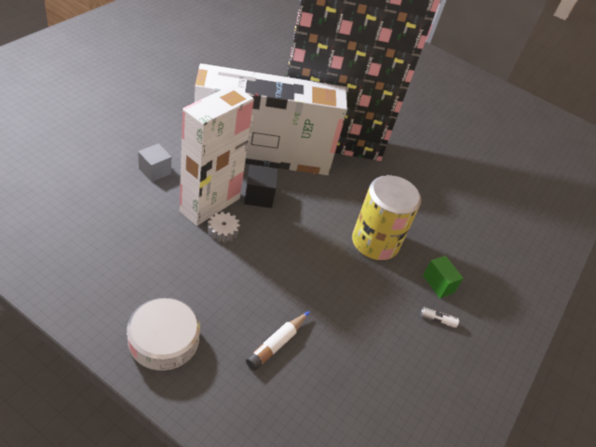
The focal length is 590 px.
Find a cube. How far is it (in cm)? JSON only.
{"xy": [155, 162], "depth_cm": 87.6}
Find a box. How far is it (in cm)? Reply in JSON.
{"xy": [213, 152], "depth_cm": 77.0}
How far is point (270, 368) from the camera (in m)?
0.721
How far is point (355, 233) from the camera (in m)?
0.869
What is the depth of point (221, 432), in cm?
65.7
